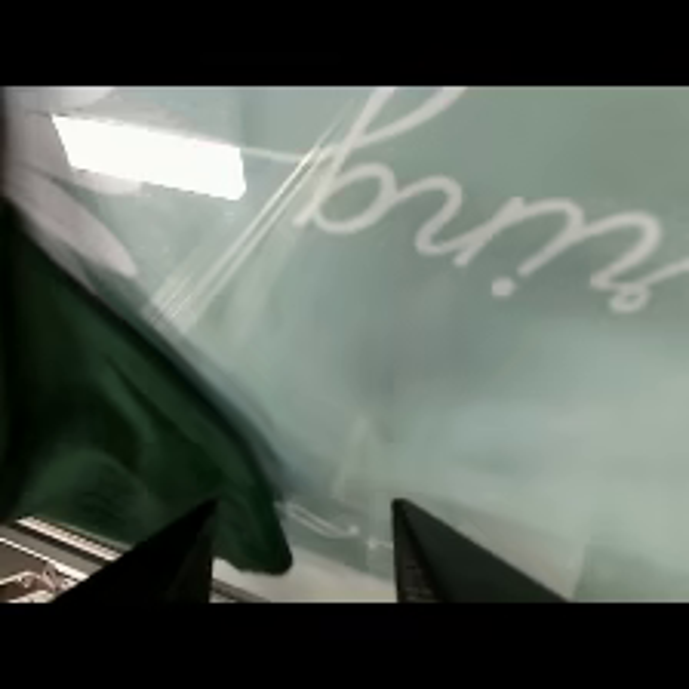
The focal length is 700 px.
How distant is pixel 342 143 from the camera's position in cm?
13.4

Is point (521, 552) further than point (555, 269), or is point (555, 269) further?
point (521, 552)

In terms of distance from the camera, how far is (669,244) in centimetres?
12.4

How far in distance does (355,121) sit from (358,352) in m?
0.062

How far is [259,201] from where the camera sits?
153mm

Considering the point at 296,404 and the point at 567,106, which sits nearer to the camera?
the point at 567,106

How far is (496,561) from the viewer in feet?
0.499

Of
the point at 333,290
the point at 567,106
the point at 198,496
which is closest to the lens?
the point at 567,106

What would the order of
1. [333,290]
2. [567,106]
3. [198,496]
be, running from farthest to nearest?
[198,496], [333,290], [567,106]

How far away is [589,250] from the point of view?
13.1 centimetres

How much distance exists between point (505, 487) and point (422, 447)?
0.98 inches

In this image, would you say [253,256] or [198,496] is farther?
[198,496]

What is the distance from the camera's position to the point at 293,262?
0.163 meters

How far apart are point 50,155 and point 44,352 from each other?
0.279ft

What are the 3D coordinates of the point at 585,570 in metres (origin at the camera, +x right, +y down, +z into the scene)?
(0.084, 0.055, 0.208)

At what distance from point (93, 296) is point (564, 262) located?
0.427ft

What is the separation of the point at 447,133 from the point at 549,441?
0.275 ft

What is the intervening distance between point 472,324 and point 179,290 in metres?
0.077

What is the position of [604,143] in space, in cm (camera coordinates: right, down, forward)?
(5.0, -3.9, 11.5)

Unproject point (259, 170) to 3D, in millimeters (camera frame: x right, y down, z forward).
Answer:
(-8, -44, 147)

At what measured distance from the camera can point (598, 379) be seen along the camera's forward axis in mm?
153

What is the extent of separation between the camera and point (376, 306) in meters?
0.162

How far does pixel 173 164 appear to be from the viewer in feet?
0.507
